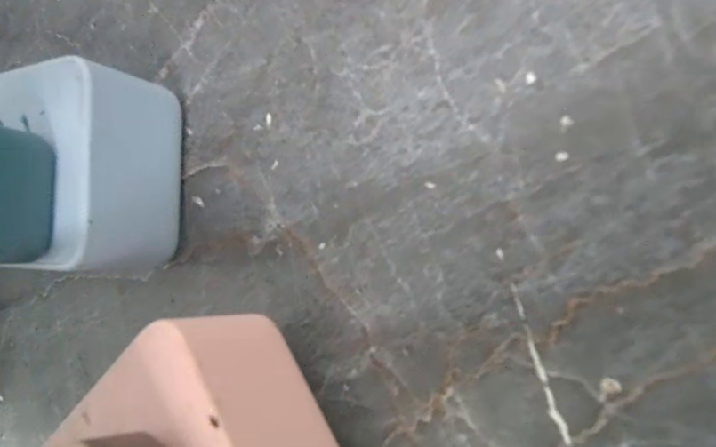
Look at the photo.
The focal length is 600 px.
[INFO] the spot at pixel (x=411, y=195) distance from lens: 11.5 centimeters
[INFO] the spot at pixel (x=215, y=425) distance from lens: 9.8 centimeters
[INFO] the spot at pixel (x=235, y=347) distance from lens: 10.9 centimeters
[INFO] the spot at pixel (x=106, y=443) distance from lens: 9.5 centimeters
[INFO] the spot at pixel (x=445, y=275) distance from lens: 11.0 centimeters
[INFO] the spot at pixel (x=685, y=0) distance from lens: 8.9 centimeters
